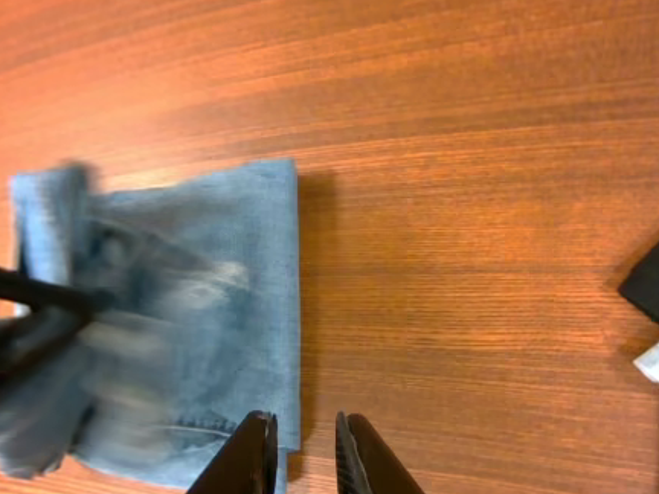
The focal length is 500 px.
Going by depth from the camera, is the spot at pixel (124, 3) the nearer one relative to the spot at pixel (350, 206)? No
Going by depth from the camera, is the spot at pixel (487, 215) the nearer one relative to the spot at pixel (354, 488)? No
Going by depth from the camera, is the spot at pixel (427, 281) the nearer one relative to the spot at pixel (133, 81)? Yes
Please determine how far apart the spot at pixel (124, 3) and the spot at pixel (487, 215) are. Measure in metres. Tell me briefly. It comes to 0.383 m.
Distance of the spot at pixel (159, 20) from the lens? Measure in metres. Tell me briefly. It's 0.443 m away.
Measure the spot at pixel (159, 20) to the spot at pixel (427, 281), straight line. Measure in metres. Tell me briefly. Roughly 0.334 m in a straight line.
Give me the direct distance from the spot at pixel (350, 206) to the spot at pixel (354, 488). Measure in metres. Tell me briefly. Close to 0.305 m.
